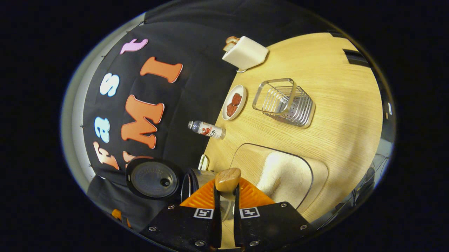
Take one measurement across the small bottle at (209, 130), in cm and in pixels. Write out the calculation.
Real size ≈ 18.7 cm
Endpoints: (188, 124), (224, 135)
Size in the image = sqrt((224 - 188)^2 + (135 - 124)^2) = 38 px
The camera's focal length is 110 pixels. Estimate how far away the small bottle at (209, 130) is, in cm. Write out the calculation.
Distance = focal length * real size / size in the image = 110 * 18.7 / 38 = 54.1 cm
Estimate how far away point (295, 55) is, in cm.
24.7
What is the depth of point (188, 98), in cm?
69.2
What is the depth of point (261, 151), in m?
0.31
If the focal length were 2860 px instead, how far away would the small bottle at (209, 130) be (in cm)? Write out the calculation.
Distance = focal length * real size / size in the image = 2860 * 18.7 / 38 = 1407.4 cm
